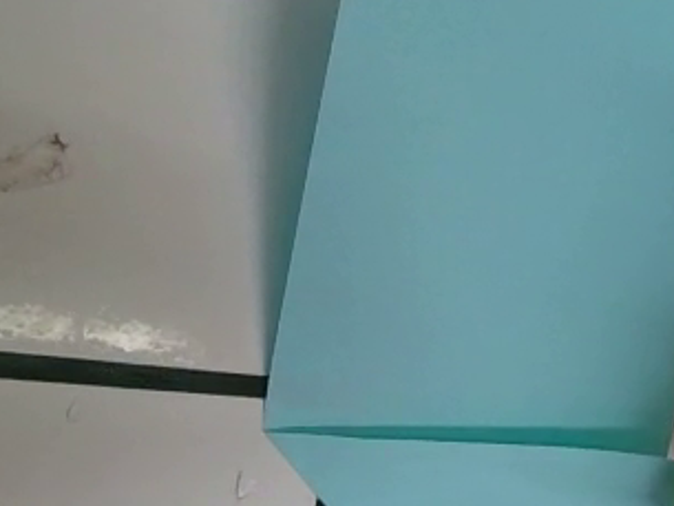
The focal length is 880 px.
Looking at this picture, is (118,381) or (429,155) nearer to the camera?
(118,381)

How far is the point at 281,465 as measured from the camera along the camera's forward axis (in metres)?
0.157

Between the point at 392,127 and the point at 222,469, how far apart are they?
0.067 m

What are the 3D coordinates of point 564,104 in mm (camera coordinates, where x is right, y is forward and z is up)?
(43, 171, 28)

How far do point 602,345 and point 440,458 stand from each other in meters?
0.042

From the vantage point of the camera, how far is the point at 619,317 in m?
0.186

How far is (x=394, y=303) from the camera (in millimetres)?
164

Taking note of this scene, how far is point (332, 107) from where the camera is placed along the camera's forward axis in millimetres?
153

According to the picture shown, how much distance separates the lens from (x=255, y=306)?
15.4cm

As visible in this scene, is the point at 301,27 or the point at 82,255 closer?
the point at 82,255

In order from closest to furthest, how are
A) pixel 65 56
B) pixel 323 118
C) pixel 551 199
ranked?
1. pixel 65 56
2. pixel 323 118
3. pixel 551 199

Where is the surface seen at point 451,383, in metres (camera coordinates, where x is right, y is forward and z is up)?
(0.022, 0.171, -0.025)

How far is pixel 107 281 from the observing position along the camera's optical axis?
13.6 cm

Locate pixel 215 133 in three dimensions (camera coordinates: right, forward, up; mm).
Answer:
(-21, 149, 20)

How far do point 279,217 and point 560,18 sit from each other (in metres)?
0.065

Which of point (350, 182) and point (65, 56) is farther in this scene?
point (350, 182)

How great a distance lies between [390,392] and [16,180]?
79mm

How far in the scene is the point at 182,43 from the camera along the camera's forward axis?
0.475ft

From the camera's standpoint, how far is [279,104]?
15.7cm

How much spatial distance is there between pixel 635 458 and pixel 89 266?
0.394 ft

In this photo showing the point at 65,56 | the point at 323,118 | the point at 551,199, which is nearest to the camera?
the point at 65,56

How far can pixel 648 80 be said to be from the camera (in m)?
0.177

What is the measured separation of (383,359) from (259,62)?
59 mm
